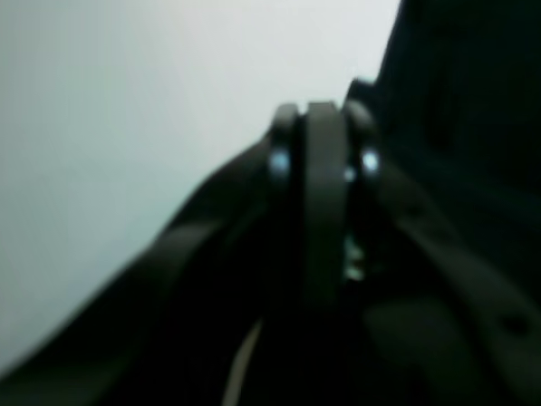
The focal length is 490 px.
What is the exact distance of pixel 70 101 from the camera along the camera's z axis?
0.660ft

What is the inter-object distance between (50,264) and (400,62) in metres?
0.151

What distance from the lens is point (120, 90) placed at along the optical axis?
0.196 metres

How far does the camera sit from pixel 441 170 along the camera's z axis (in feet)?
0.507

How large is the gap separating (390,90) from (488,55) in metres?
0.038

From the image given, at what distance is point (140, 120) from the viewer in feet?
0.630

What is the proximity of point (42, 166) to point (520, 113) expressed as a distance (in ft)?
0.593

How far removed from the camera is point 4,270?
0.203 meters

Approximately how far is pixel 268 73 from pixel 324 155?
0.090 metres

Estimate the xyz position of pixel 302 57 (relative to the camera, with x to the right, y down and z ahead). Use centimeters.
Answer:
(1.2, -5.3, 17.5)

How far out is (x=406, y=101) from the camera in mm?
160

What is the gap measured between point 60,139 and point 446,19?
15.4cm

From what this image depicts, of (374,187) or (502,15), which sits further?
(502,15)

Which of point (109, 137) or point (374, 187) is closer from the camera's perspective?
point (374, 187)

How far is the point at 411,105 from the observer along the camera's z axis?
0.523ft

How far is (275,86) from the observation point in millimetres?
177

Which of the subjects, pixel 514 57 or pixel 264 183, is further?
pixel 514 57

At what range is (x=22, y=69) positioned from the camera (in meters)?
0.209

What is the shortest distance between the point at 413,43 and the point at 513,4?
38 millimetres

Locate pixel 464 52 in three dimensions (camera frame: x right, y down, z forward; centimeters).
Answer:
(6.8, -5.3, 16.3)

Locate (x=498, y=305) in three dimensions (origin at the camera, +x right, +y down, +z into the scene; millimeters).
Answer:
(31, 14, 65)
